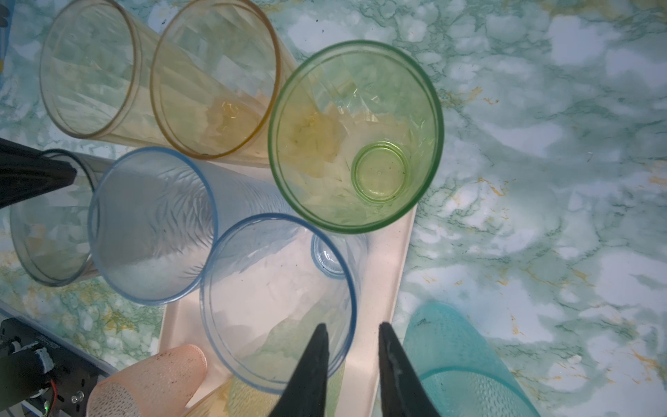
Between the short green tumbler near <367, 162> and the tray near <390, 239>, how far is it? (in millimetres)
approximately 78 millimetres

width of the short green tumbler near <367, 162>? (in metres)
approximately 0.082 metres

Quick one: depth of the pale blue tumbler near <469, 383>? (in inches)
approximately 4.8 inches

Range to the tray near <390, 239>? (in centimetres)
approximately 24.3 centimetres

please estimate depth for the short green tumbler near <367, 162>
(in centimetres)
approximately 24.5 centimetres

